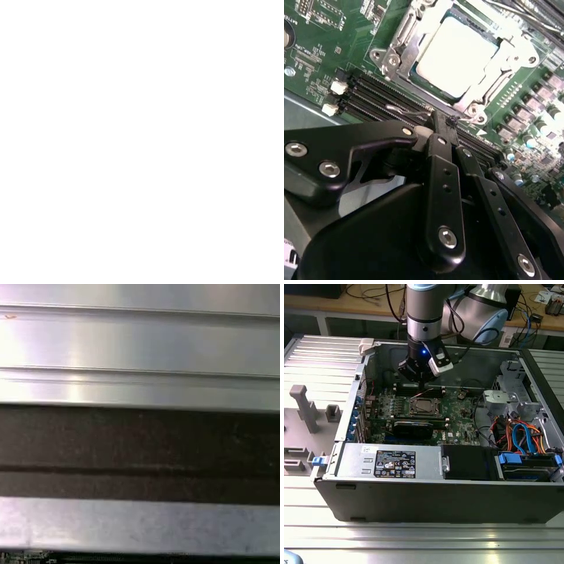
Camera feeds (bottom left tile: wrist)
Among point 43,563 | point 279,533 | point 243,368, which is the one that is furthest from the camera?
point 243,368

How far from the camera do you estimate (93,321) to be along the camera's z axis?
0.237 metres

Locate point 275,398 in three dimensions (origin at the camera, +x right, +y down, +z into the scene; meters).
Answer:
(0.091, -0.017, 0.228)

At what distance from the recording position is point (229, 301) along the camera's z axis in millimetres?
232

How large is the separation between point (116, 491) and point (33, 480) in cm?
1.1

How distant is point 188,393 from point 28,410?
0.633ft

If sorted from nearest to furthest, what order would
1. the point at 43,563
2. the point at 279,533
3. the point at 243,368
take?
the point at 279,533 < the point at 43,563 < the point at 243,368

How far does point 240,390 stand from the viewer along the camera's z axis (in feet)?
0.751

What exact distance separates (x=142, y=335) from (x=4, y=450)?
0.198 m

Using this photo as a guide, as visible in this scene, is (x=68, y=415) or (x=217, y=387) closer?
(x=68, y=415)

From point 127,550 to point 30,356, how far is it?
213 mm

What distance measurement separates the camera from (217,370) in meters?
0.228

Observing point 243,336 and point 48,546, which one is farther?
point 243,336

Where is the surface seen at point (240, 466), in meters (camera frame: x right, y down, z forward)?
(0.013, 0.006, 0.044)

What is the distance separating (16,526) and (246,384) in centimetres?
20.6

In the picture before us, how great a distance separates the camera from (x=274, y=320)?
0.228 meters

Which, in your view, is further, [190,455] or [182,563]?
[182,563]

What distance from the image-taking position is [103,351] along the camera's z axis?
235 mm

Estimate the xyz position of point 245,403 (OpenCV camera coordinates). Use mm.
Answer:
(70, -14, 229)

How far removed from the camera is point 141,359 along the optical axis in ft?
0.764

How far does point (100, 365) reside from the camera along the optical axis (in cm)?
23.5

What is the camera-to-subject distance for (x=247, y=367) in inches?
8.93
